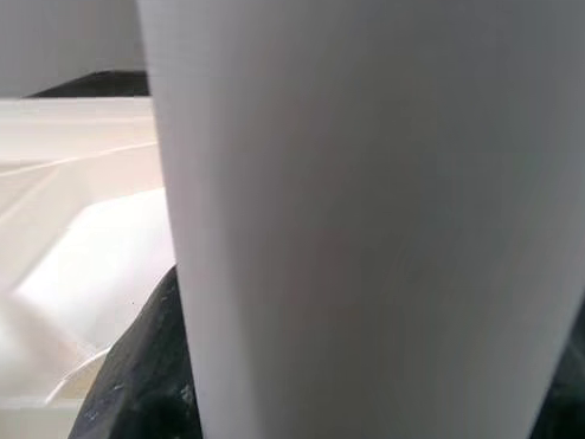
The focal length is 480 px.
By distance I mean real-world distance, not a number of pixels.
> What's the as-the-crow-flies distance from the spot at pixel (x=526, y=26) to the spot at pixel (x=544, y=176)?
About 1.6 cm apart.
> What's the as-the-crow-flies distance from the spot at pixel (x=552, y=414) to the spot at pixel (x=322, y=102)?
About 5.0 cm apart.
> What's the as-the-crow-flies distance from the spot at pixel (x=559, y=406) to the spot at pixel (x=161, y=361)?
About 5.1 cm apart.
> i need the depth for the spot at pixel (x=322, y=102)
Close to 4.6 cm.
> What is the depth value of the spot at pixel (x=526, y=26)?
The depth is 4.3 cm.
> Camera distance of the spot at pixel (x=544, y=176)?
5.0 cm or so.
